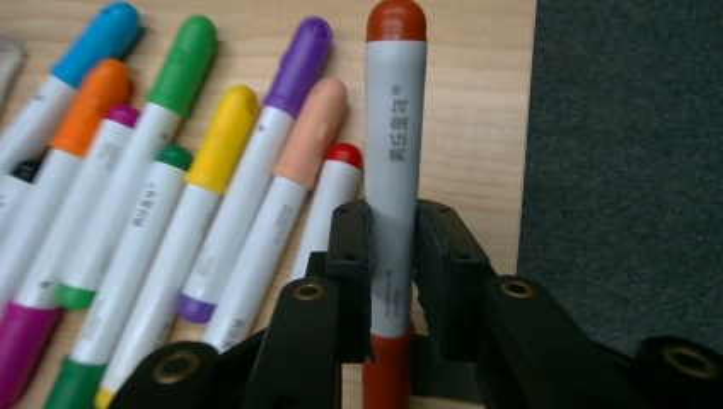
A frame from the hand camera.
measured depth of the red-capped marker seen at (394, 161): 8.7 centimeters.
Euclidean the red-capped marker seen at (394, 161)–pixel (324, 249): 6.3 centimeters.
measured distance pixel (618, 109) to pixel (48, 86): 99.9 centimeters.
more remote of pixel (348, 167) and pixel (618, 109): Pixel (618, 109).
closest between pixel (48, 86) and pixel (645, 217): Pixel (48, 86).
pixel (459, 101) compared to pixel (324, 249), nearer: Pixel (324, 249).
pixel (459, 101) to pixel (645, 217) dist: 82.9 centimeters.
